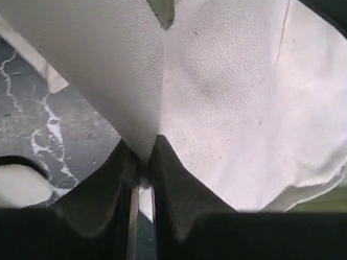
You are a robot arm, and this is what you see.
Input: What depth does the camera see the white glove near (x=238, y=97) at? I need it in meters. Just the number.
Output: 0.163
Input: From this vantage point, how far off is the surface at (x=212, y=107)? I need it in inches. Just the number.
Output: 6.3
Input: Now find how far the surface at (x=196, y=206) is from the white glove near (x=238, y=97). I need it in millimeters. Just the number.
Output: 86
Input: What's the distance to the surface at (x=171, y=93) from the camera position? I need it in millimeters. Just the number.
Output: 154
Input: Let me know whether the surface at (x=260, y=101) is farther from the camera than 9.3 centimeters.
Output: yep
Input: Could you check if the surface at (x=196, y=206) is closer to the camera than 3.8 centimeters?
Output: nope
